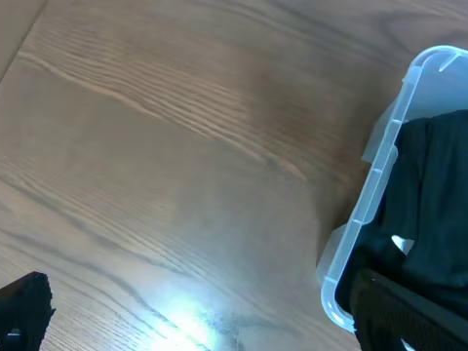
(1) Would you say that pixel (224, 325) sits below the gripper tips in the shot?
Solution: yes
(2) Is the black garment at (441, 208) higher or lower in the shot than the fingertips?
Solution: higher
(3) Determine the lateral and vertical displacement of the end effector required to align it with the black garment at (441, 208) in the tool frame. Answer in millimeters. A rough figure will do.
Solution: 269 millimetres right, then 109 millimetres down
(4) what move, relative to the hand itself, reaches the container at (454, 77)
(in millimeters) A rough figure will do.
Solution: 268 millimetres right, then 22 millimetres up, then 262 millimetres forward
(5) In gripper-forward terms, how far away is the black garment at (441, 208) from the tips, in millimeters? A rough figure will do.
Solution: 220 millimetres
